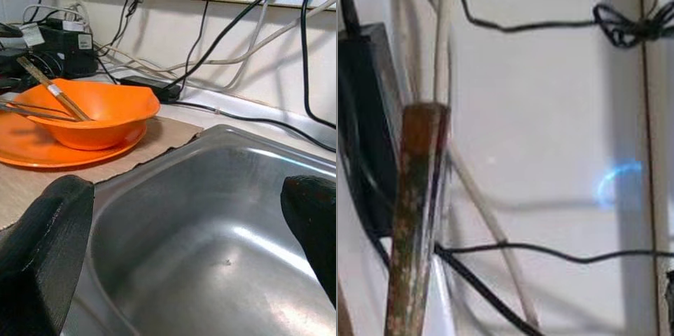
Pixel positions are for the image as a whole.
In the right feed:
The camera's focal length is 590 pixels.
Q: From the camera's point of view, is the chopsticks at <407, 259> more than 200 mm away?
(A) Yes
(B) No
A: B
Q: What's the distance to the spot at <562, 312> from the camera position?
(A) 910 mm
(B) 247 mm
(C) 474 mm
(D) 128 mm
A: C
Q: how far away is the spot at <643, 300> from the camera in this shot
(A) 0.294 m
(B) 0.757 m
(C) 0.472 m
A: C
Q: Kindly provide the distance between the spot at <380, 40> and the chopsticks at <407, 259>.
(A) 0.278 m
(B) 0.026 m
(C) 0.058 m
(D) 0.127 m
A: A
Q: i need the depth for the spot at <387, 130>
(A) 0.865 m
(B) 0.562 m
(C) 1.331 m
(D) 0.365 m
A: D
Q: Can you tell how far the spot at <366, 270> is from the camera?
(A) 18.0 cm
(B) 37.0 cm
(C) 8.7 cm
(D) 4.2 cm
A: B
